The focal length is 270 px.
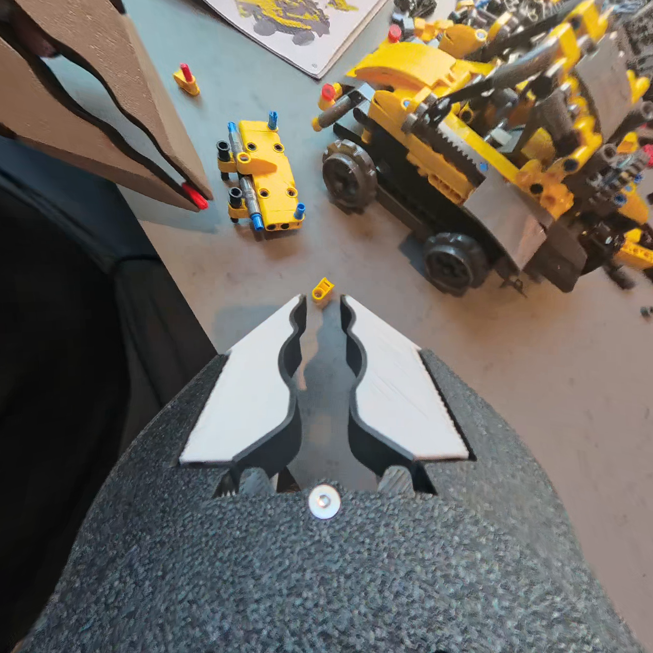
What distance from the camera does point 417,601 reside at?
4.0cm

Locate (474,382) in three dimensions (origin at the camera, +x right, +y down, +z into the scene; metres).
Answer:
(0.092, 0.035, 0.171)

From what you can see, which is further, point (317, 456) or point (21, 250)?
point (21, 250)

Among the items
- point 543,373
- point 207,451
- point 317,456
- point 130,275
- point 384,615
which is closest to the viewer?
point 384,615

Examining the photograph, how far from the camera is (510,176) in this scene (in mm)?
133

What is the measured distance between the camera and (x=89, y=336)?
207 millimetres

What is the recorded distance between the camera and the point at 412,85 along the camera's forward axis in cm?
14.7

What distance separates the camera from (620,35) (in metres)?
0.111

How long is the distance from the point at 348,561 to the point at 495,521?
30mm

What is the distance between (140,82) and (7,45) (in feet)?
0.124

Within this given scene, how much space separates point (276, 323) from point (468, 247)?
0.354ft

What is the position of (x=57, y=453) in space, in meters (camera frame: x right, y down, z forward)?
(-0.178, 0.084, 0.182)

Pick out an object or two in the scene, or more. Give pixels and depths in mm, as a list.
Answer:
- yellow block assembly (263,177): 158 mm
- open instruction booklet (300,28): 202 mm
- small yellow connector (322,289): 164 mm

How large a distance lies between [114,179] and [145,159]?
0.053 ft

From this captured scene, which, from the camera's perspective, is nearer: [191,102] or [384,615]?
[384,615]

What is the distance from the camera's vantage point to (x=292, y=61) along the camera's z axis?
7.75 inches

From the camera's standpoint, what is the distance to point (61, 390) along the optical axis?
184 millimetres

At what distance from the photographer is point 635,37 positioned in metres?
0.220
